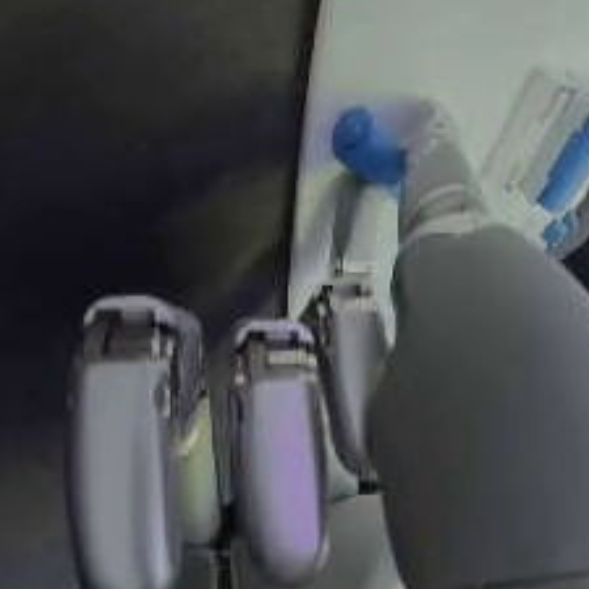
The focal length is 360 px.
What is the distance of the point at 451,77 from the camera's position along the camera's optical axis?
0.106 meters

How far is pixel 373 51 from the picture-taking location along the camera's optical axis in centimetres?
8.8

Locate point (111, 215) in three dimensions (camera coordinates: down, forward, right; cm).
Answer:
(-1.6, 9.1, -5.0)

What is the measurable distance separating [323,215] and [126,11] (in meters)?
0.085

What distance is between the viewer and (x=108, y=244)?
3.79 inches

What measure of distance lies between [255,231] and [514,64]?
4.57 inches

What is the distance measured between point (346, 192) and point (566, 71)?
5.13 inches

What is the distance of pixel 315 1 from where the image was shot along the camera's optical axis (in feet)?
0.245

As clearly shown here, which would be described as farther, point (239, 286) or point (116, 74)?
point (239, 286)

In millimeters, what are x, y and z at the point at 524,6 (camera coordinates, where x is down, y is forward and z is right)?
(-86, 91, 77)

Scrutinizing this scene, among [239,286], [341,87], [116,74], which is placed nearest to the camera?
[116,74]

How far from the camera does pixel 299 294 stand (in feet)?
0.508

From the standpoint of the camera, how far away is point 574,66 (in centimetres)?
12.6

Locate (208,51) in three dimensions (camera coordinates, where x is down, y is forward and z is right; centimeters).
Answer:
(-4.3, 7.4, -2.2)

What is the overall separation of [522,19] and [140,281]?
0.502 feet

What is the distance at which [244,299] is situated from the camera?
14.4 cm

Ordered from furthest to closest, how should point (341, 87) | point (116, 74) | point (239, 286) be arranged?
1. point (239, 286)
2. point (341, 87)
3. point (116, 74)

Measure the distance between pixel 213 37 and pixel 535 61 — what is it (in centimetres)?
13.3

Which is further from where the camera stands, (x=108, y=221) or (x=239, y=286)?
(x=239, y=286)

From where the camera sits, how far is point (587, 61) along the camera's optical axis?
12.6 cm

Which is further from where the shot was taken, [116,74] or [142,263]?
[142,263]

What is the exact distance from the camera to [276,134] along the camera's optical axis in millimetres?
98
